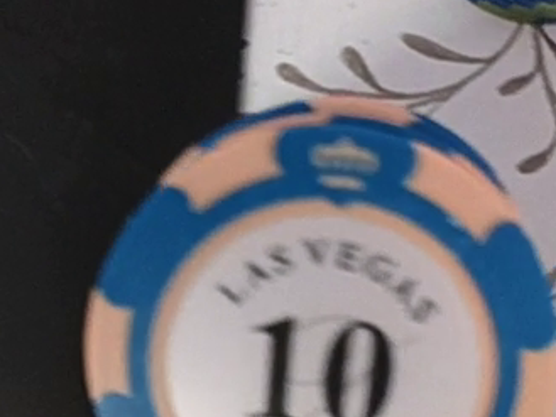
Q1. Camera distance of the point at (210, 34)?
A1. The camera sees the point at (210, 34) at a depth of 0.09 m.

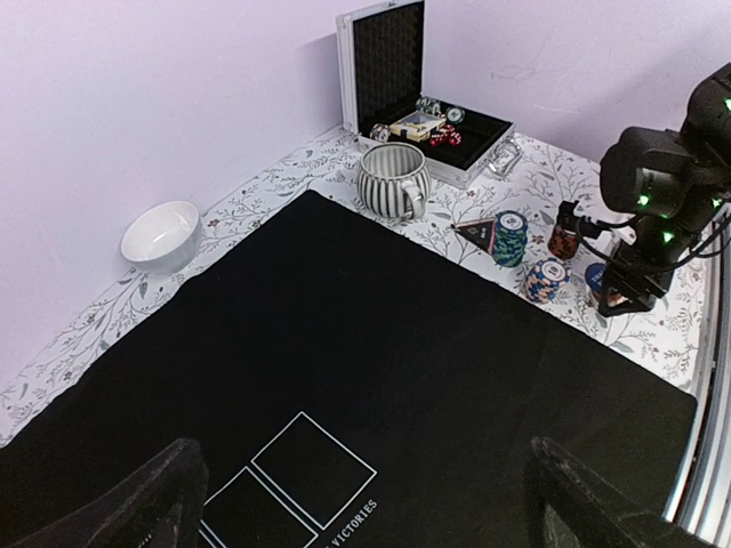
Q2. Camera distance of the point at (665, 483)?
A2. The camera sees the point at (665, 483) at a depth of 0.25 m.

